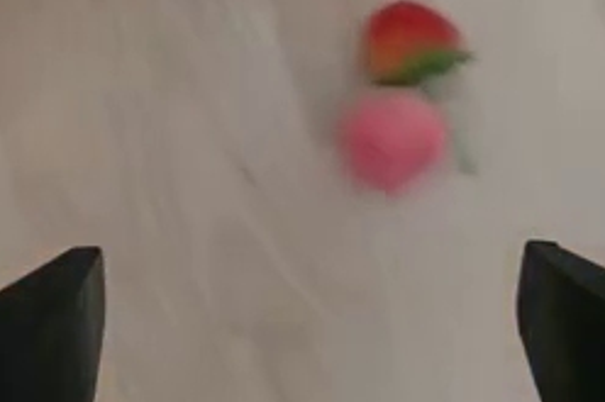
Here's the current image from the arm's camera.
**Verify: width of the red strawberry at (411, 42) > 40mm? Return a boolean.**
false

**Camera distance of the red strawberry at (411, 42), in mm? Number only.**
224

